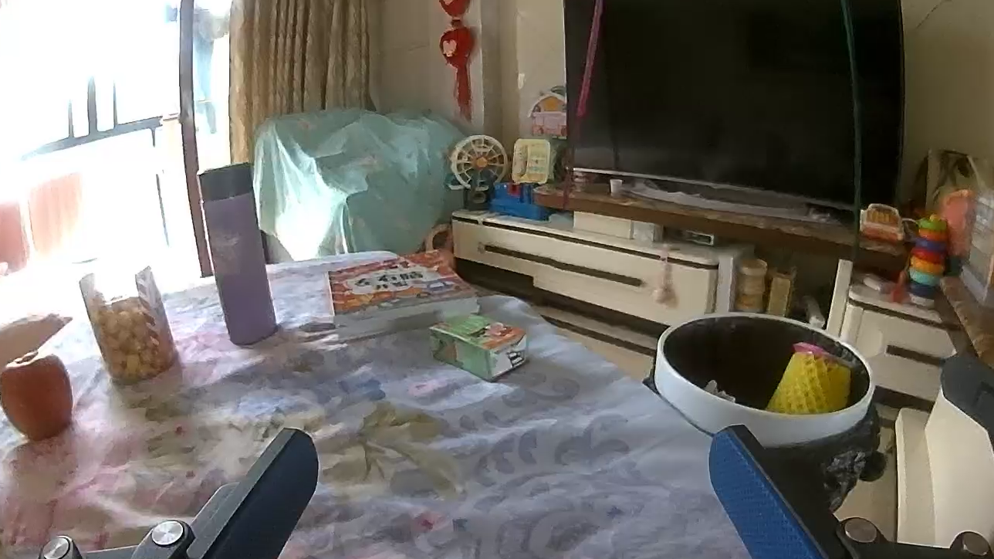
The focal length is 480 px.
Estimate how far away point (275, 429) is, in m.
0.322
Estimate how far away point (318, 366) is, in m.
0.415
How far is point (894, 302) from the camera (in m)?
0.945
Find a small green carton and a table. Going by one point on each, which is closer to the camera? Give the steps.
Small green carton: at (479, 345), depth ≈ 39.4 cm
Table: at (429, 498), depth ≈ 26.1 cm
Depths: 26.1 < 39.4
Closer to the camera: table
